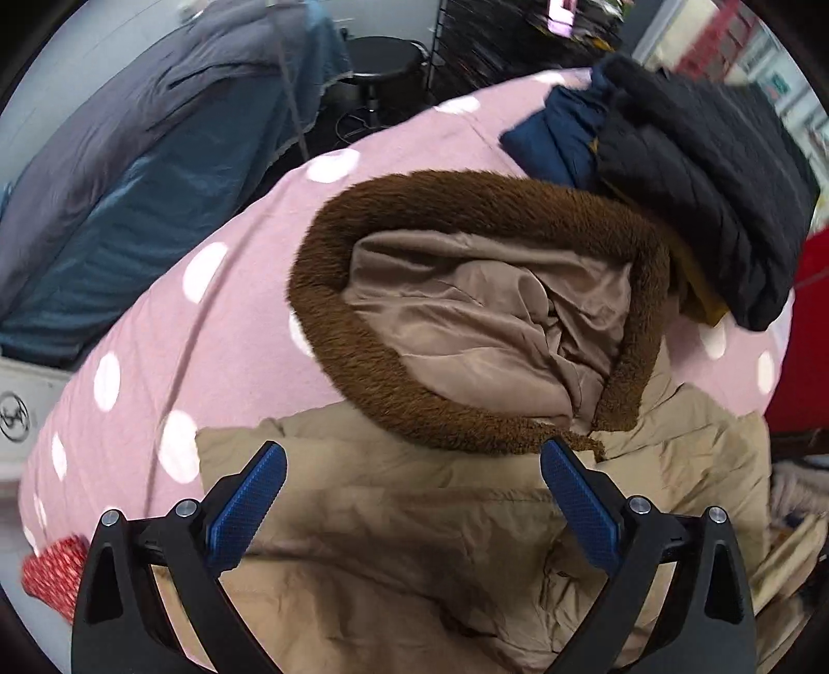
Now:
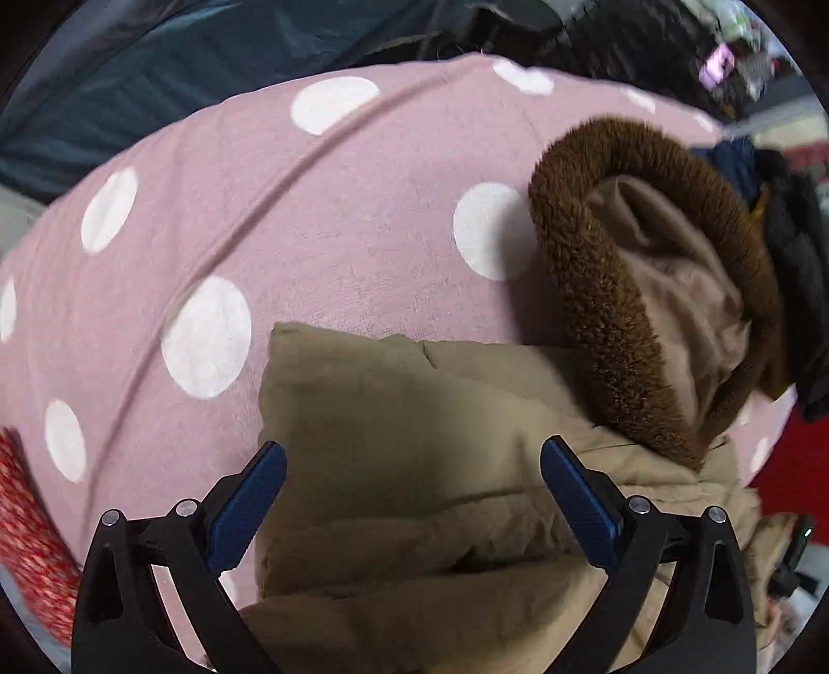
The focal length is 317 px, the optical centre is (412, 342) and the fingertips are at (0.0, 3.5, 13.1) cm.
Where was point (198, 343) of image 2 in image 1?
[175, 451]
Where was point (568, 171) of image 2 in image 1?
[302, 272]
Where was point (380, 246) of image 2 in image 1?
[249, 363]
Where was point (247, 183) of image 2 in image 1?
[173, 348]
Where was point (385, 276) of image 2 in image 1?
[258, 381]
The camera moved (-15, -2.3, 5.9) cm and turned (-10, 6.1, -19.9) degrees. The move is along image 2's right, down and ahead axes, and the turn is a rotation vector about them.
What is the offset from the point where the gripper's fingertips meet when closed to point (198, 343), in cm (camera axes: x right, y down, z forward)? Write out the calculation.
Match in image 1: (175, 451)
Lens distortion: too large to triangulate
Estimated depth ≈ 16.5 cm
Right of the camera ≈ -13.4 cm
Down from the camera ≈ 0.1 cm
Offset = (right, down, depth) - fingertips = (-13.4, 0.1, 16.5) - (0.0, 3.5, 13.1) = (-13.4, -3.4, 3.4) cm
Would the fingertips close on that exact spot? no
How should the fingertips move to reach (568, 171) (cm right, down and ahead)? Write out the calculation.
Match in image 1: (302, 272)
Lens distortion: too large to triangulate
Estimated depth ≈ 13.6 cm
Right of the camera ≈ 8.3 cm
Down from the camera ≈ -9.2 cm
Offset = (right, down, depth) - fingertips = (8.3, -9.2, 13.6) - (0.0, 3.5, 13.1) = (8.3, -12.7, 0.5) cm
Would the fingertips close on that exact spot? no
